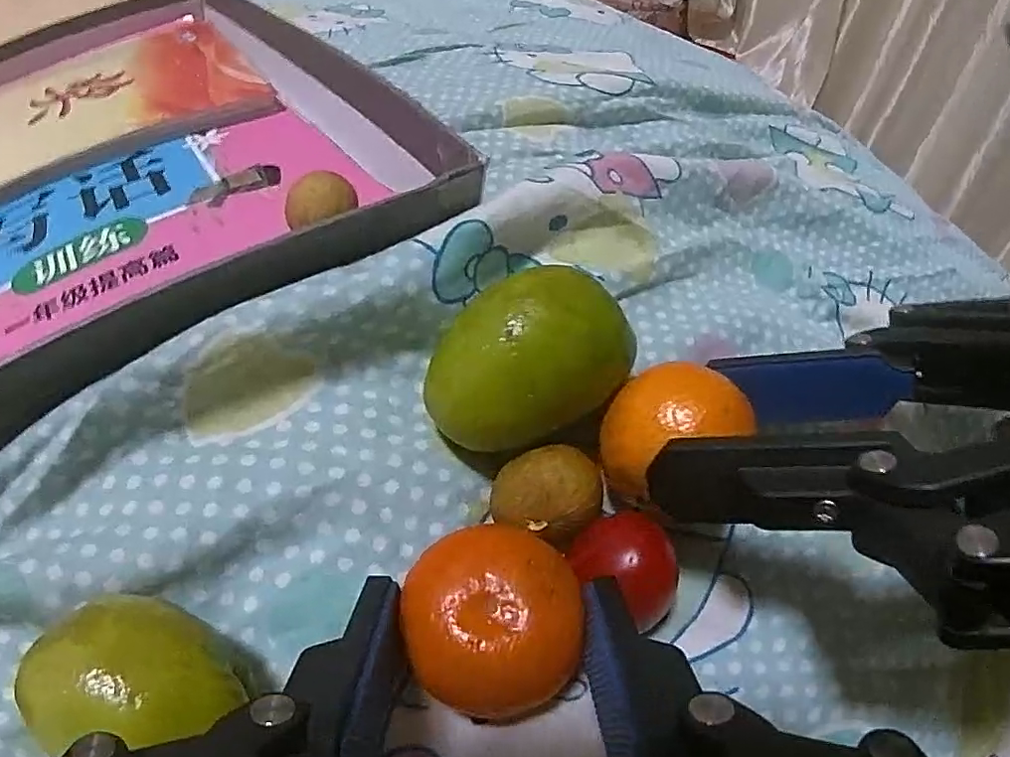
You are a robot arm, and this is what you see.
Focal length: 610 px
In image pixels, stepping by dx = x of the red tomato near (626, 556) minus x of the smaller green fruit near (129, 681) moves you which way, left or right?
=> right
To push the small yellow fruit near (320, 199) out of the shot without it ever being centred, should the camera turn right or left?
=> right
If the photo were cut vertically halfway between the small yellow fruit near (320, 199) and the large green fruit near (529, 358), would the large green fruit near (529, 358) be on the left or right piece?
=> right
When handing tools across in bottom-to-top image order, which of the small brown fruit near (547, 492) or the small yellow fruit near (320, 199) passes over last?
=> the small yellow fruit
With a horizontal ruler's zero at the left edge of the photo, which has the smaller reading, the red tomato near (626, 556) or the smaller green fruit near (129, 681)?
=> the smaller green fruit
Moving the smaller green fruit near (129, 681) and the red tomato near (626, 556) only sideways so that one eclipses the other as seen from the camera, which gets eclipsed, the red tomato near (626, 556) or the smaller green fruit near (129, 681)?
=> the red tomato
